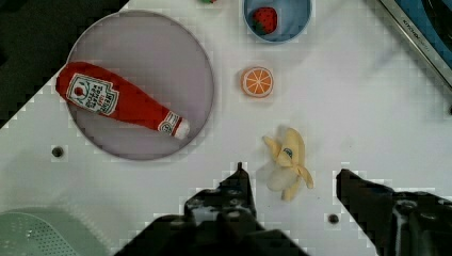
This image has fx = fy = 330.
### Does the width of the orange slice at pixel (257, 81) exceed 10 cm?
no

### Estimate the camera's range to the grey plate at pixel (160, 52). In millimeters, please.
It's 572 mm away.

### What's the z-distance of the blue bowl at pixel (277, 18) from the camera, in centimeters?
Maybe 56.3 cm.

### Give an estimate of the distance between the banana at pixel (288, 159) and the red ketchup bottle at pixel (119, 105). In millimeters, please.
~283 mm

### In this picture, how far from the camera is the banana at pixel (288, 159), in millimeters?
It's about 544 mm away.

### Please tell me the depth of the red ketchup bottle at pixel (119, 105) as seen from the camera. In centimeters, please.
About 50.5 cm from the camera.

